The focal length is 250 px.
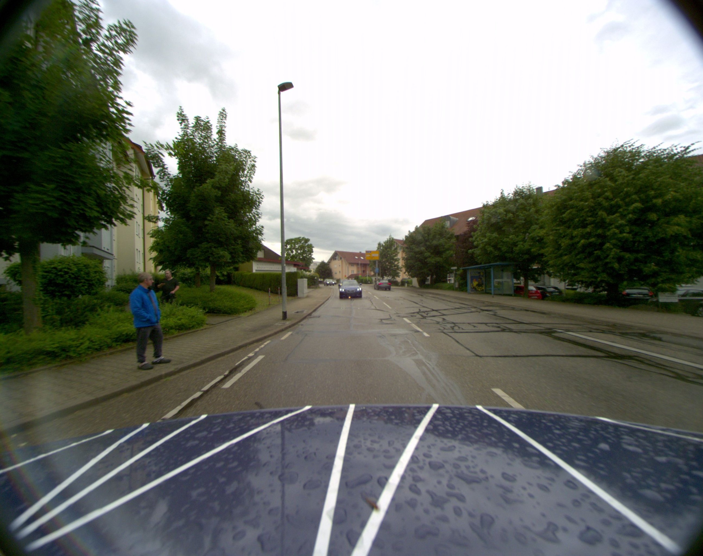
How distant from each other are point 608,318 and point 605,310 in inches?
116

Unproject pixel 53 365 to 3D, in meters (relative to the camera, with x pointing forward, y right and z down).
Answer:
(4.37, -5.31, 1.50)

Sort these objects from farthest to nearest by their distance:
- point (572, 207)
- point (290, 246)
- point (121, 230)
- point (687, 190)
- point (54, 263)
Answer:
point (290, 246) → point (572, 207) → point (687, 190) → point (54, 263) → point (121, 230)

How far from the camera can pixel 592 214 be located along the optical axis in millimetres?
10990

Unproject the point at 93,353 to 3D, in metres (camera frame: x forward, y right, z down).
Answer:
(4.88, -5.13, 1.44)

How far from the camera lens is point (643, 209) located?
10.2 metres

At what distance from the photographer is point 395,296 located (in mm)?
25710

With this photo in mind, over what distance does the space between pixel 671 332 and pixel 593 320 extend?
7.28 feet

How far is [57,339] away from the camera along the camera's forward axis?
15.6ft

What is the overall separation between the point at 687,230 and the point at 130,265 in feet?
121

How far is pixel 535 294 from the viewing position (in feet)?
68.2

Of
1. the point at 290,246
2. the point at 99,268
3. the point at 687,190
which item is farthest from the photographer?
the point at 290,246

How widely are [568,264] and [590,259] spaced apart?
88cm

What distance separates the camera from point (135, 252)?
78.8 feet

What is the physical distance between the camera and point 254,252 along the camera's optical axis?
40.3ft

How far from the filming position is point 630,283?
10.8 m

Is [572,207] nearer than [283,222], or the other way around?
[283,222]

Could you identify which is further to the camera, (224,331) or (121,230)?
(224,331)

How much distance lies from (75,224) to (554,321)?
605 inches

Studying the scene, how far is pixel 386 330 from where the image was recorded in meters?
8.65

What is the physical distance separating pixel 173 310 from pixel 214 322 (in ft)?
5.92

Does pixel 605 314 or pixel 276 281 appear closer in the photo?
pixel 605 314

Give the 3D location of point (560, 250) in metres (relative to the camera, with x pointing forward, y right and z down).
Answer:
(13.08, 10.99, -1.57)
